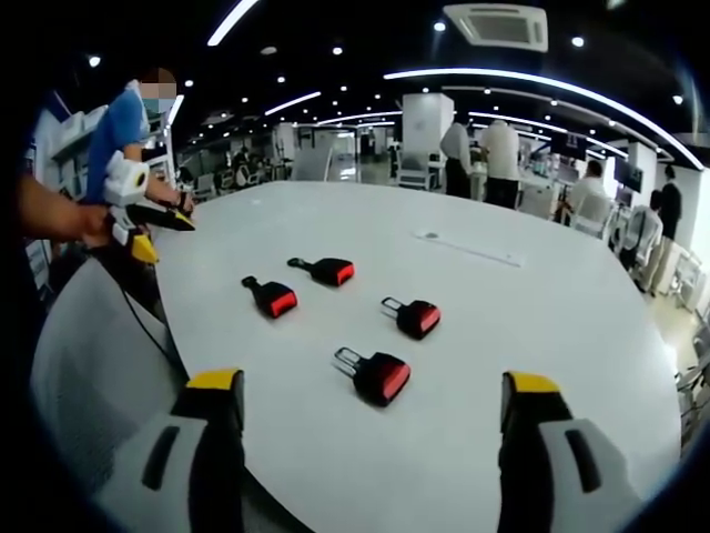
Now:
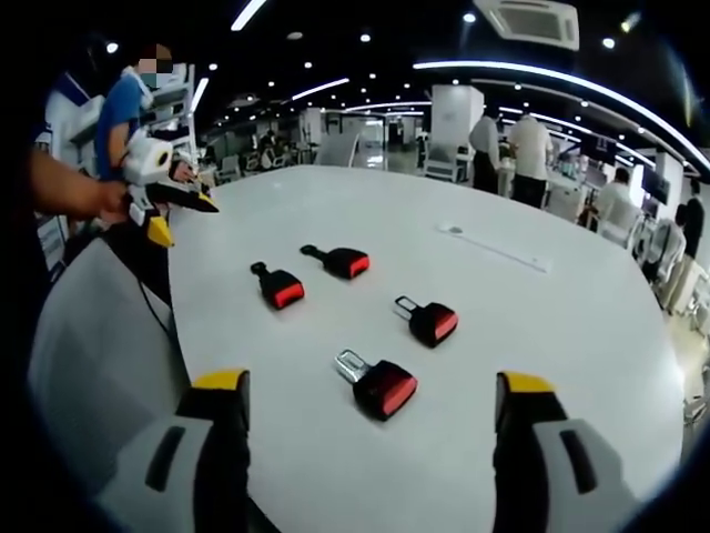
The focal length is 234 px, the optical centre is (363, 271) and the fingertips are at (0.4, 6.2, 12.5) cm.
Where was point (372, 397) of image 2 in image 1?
[371, 384]
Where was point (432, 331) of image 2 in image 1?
[417, 325]
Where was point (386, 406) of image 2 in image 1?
[386, 391]
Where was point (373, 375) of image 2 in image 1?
[370, 367]
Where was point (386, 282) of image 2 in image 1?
[371, 287]
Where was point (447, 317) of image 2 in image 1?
[430, 311]
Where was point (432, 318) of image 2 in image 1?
[416, 313]
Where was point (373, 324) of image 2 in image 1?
[362, 324]
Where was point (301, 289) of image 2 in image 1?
[294, 298]
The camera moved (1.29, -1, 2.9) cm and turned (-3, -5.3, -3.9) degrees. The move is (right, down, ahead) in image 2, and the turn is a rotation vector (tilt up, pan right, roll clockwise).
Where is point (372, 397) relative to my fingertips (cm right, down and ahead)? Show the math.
Match in image 1: (371, 384)
Lens distortion: too large to triangulate
Depth by eye ≈ 18.6 cm
Right of the camera ≈ 0.7 cm
Down from the camera ≈ 11.2 cm
Offset = (right, down, depth) - fingertips = (0.7, 11.2, 18.6) - (0.4, 6.2, 12.5) = (0.3, 5.0, 6.1) cm
Is that point where the fingertips would close? no
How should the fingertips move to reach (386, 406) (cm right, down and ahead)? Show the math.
Match in image 1: (386, 391)
Lens distortion: too large to triangulate
Depth by eye ≈ 17.8 cm
Right of the camera ≈ 2.0 cm
Down from the camera ≈ 11.8 cm
Offset = (right, down, depth) - fingertips = (2.0, 11.8, 17.8) - (0.4, 6.2, 12.5) = (1.6, 5.6, 5.3) cm
Is that point where the fingertips would close? no
